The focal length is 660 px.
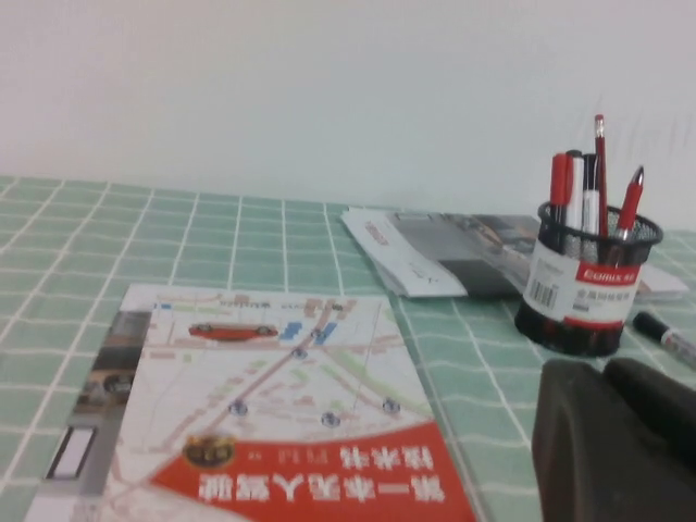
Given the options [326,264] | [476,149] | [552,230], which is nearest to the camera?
[552,230]

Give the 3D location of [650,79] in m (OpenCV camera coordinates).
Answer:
(0.346, -0.211, 0.740)

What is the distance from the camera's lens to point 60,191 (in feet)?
2.369

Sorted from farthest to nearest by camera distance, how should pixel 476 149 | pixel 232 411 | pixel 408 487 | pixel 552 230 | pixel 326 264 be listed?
pixel 476 149 → pixel 326 264 → pixel 552 230 → pixel 232 411 → pixel 408 487

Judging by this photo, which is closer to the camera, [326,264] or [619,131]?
[326,264]

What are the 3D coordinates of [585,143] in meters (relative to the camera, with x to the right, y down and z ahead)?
(0.285, -0.146, 0.771)

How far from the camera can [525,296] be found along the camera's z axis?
1.754 ft

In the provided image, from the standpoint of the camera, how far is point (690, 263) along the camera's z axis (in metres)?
0.730

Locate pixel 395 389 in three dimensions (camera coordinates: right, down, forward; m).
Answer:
(0.034, 0.076, 0.411)

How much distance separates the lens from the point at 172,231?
65.5cm

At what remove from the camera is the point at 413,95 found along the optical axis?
73.4cm

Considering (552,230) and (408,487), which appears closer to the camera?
(408,487)

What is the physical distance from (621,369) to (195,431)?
0.936ft

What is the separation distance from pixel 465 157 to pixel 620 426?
710mm

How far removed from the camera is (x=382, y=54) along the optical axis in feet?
2.334

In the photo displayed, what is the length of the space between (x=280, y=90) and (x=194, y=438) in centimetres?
47.0

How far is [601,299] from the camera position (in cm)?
49.3

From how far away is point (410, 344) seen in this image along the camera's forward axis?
0.495 metres

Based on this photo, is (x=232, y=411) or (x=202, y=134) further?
(x=202, y=134)

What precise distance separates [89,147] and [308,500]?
555 millimetres

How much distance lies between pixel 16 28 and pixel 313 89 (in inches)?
12.18

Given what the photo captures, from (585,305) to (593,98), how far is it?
13.68 inches

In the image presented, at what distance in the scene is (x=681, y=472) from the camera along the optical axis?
7.3 cm
